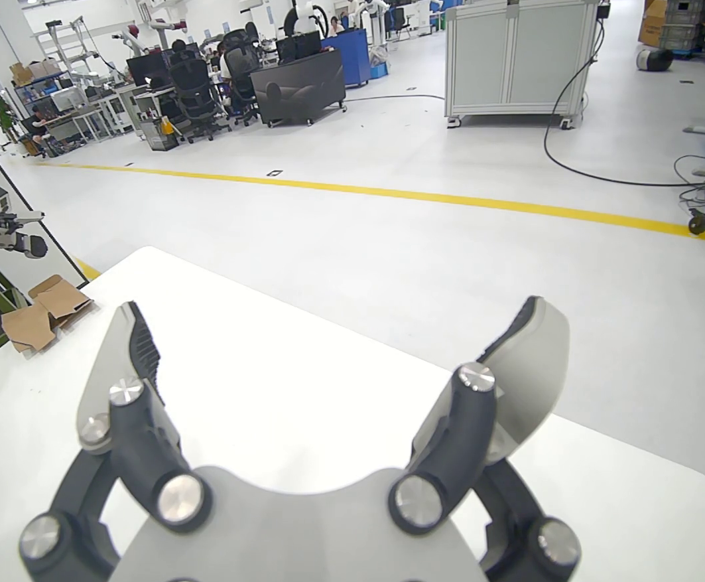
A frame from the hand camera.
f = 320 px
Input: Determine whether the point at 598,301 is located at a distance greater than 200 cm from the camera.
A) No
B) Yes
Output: A
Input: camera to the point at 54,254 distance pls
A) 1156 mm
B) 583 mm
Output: A
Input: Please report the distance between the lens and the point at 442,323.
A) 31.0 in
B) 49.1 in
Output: B
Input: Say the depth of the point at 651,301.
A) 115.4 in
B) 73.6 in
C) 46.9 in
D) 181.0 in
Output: C
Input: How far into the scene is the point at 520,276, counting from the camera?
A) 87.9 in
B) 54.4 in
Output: B
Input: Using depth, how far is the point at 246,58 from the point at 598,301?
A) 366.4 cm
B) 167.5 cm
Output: A
